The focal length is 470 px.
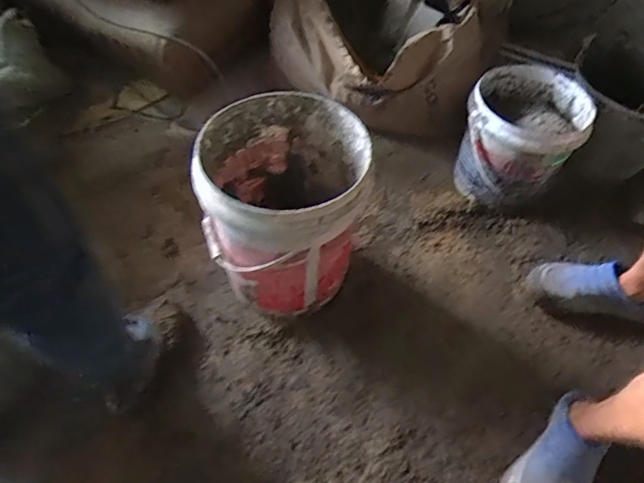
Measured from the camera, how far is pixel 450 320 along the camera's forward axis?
99.4 centimetres

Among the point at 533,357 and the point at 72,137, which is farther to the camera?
the point at 72,137

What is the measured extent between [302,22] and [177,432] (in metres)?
1.08

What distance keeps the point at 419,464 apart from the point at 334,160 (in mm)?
572

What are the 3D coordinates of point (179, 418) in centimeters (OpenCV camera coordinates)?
(-25.1, 31.3, 83.5)

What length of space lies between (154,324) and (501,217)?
0.83m

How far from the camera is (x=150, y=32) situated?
118.8 cm

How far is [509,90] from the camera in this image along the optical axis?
114.3cm

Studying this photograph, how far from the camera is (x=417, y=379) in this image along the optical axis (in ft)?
2.98

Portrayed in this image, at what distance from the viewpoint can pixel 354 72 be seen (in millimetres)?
1098

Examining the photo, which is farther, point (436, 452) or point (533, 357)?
point (533, 357)

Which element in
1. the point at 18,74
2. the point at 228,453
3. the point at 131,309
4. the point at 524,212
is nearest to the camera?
the point at 228,453

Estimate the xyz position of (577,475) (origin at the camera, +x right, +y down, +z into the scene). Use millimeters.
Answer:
(407, 374, 755)

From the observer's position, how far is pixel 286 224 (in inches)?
27.65

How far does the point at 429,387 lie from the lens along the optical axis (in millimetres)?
899

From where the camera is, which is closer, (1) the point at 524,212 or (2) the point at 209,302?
(2) the point at 209,302

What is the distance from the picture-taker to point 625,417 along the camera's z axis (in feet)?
2.12

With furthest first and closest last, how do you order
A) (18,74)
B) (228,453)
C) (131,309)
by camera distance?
1. (18,74)
2. (131,309)
3. (228,453)

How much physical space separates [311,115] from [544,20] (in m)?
0.96

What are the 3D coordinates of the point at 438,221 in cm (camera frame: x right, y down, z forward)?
(28.3, -4.9, 114.8)

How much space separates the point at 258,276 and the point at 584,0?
135.9 centimetres

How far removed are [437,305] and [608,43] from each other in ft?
3.71

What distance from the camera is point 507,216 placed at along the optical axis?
45.88 inches
